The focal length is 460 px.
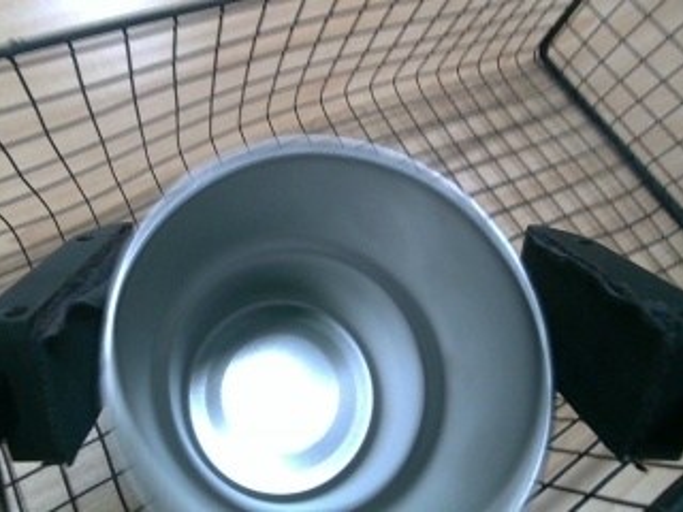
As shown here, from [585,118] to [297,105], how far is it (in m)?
0.150

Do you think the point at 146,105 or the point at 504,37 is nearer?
the point at 146,105

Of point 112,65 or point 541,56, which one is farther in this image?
point 541,56

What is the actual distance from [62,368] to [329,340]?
0.064 m

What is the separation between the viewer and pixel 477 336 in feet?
0.300

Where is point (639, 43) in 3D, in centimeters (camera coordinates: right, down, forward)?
(17.2, -12.3, 28.4)

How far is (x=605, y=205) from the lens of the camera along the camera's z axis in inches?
8.97

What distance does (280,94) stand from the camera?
20.9 centimetres

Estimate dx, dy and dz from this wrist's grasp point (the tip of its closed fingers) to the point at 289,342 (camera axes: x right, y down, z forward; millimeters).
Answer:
(-8, 26, 9)

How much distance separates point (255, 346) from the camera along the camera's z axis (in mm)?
114

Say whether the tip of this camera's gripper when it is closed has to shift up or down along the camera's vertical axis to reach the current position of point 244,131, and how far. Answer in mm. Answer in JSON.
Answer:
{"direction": "up", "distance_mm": 50}

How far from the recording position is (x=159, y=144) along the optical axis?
0.187 metres

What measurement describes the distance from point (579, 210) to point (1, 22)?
10.96 inches

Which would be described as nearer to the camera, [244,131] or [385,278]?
[385,278]

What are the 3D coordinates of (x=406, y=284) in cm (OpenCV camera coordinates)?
(1.4, 0.6, 10.1)

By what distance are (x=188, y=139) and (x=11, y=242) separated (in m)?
0.078

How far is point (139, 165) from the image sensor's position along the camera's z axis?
0.595ft

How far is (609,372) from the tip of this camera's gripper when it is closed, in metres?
0.061

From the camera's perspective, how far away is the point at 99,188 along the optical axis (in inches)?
6.82

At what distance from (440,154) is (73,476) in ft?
0.621

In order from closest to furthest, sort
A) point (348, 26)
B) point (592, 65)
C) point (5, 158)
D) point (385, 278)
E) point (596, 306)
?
point (596, 306)
point (385, 278)
point (5, 158)
point (348, 26)
point (592, 65)

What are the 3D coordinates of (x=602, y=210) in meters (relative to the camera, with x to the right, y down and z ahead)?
(0.121, -0.021, 0.226)

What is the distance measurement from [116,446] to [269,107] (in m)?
0.147

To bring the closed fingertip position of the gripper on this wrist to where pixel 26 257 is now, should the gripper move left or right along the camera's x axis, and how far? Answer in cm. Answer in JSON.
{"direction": "left", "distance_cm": 10.8}

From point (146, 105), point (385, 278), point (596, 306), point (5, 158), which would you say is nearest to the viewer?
point (596, 306)

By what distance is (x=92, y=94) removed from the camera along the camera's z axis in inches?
7.47

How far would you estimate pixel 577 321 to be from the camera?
3.22 inches
